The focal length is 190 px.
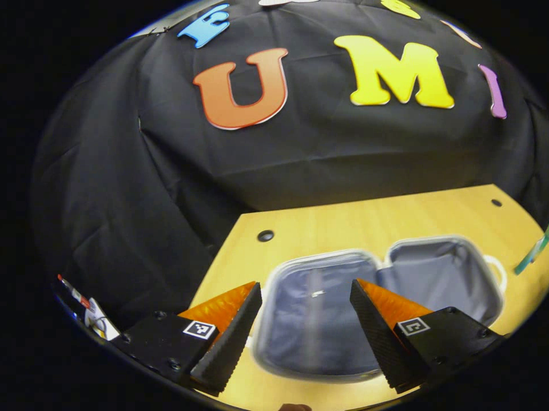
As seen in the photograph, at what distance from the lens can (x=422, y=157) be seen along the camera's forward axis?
1.234 feet

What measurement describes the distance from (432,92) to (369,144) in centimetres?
29.4

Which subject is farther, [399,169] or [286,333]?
[399,169]

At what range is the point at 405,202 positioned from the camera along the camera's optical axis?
440 millimetres

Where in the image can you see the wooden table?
[354,223]

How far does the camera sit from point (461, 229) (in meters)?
0.27

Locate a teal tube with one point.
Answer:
[530, 259]

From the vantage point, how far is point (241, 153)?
20.20 inches

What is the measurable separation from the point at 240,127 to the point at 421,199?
23.83 inches

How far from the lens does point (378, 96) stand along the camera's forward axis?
1.084 ft

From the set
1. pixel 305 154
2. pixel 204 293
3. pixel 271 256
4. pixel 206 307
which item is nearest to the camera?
pixel 206 307

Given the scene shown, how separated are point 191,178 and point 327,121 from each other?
0.48 m

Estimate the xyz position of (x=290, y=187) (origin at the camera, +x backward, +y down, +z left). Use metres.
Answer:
(-0.538, -0.061, -0.048)

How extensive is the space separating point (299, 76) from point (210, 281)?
61.3 cm

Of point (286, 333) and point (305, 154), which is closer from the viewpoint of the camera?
point (286, 333)

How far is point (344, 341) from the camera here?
17.7cm

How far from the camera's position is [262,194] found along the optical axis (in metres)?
0.57

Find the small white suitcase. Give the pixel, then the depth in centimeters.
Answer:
(435, 274), 21.8 centimeters

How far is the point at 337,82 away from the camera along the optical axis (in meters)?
0.34

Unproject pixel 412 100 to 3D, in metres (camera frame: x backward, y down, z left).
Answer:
(-0.300, -0.333, -0.348)
